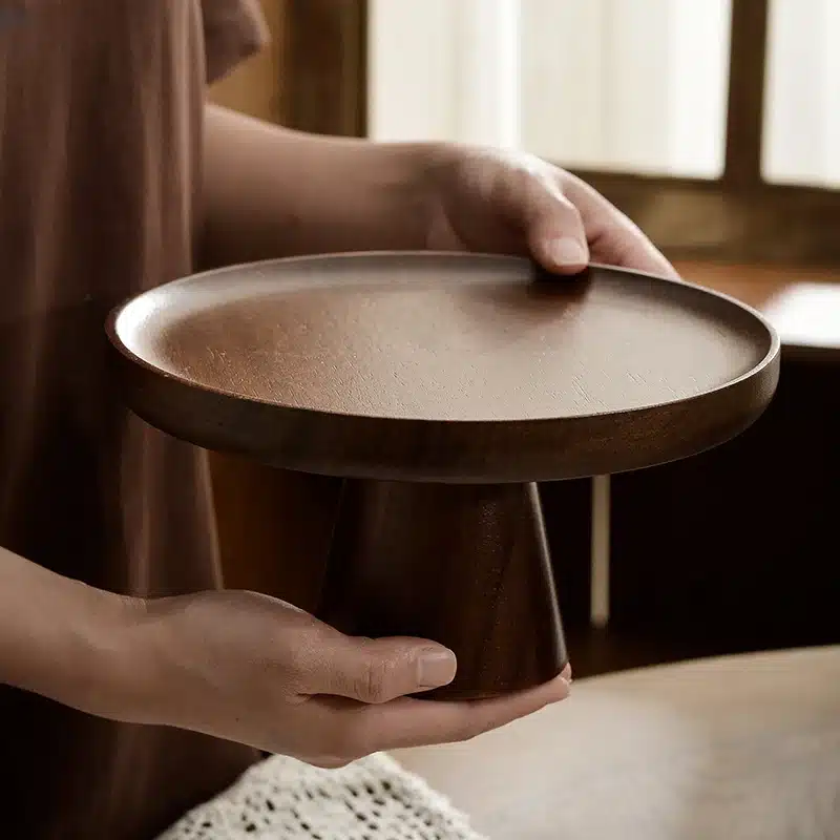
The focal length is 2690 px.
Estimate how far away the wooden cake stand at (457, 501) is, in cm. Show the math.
Opposite edges: (111, 342), (778, 342)
True size: about 25.8 cm
Apparent size = 778 - 111 = 667 px
Depth = focal length * true size / apparent size = 2690 * 25.8 / 667 = 104.1 cm
